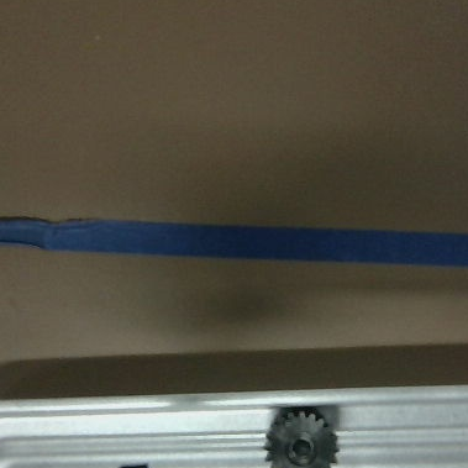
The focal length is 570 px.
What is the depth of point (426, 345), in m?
0.173
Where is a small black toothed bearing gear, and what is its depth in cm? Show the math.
Pixel: (303, 448)
Opposite edges: (266, 448), (337, 448)
Size in pixels = 337 - 266 = 71 px
True size ~ 2.0 cm
Distance = focal length * true size / size in pixels = 570 * 2.0 / 71 = 16.1 cm
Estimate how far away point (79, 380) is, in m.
0.178
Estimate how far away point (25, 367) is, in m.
0.179
